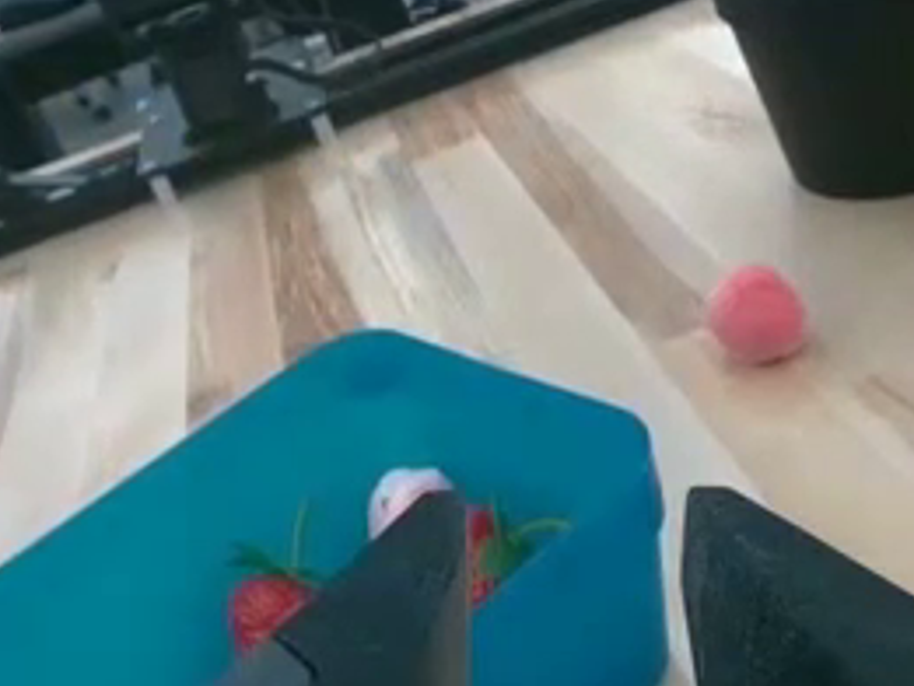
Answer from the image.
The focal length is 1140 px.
On a centred gripper, which side is a bumper pad against the plant pot seen at 873,33 least needed, left or right?
Answer:
Left.
Which side of the photo is the pink ball not on, right or left?
Answer:
Left.
